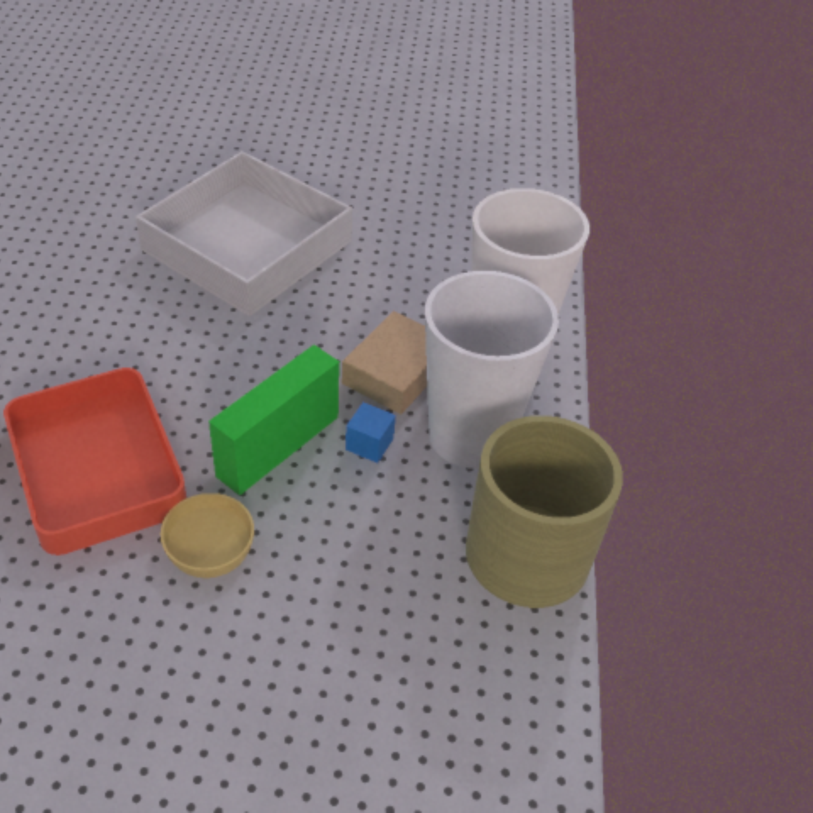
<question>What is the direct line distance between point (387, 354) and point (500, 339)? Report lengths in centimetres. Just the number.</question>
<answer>8</answer>
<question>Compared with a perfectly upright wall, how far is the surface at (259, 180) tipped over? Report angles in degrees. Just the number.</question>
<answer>1</answer>
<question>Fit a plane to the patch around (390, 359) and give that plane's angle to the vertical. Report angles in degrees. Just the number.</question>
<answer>90</answer>
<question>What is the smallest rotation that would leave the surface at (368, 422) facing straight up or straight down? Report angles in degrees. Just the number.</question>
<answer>0</answer>
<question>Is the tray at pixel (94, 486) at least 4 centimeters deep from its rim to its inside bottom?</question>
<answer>No.</answer>
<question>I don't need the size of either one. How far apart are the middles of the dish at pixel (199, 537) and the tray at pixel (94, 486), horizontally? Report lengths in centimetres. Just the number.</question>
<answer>9</answer>
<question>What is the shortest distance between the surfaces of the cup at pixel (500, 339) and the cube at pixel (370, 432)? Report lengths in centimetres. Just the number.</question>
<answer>2</answer>
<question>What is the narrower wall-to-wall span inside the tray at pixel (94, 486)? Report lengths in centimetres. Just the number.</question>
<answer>8</answer>
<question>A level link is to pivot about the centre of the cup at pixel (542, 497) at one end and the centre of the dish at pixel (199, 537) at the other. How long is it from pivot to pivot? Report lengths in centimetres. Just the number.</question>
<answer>17</answer>
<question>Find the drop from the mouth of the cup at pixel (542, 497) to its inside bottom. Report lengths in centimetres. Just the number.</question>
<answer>7</answer>
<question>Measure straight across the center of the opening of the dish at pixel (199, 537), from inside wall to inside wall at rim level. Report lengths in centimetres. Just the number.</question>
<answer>5</answer>
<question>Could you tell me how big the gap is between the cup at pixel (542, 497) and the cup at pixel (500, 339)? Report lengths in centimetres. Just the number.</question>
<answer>2</answer>
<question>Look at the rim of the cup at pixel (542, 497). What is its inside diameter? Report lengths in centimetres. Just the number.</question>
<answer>6</answer>
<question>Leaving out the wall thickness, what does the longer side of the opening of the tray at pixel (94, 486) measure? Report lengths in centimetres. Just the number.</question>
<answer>10</answer>
